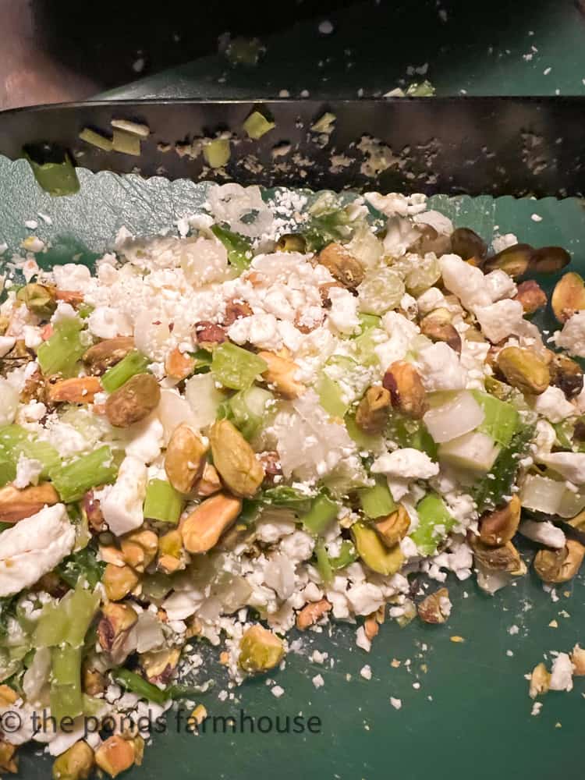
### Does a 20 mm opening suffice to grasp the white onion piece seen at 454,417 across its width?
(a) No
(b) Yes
(b)

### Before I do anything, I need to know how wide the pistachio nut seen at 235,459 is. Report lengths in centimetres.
0.8 cm

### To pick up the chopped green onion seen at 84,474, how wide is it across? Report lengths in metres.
0.007 m

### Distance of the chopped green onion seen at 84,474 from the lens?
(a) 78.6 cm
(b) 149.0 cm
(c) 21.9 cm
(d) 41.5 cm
(c)

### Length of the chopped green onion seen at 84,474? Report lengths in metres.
0.014 m

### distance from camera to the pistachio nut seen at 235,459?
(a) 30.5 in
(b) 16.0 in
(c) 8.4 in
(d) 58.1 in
(c)

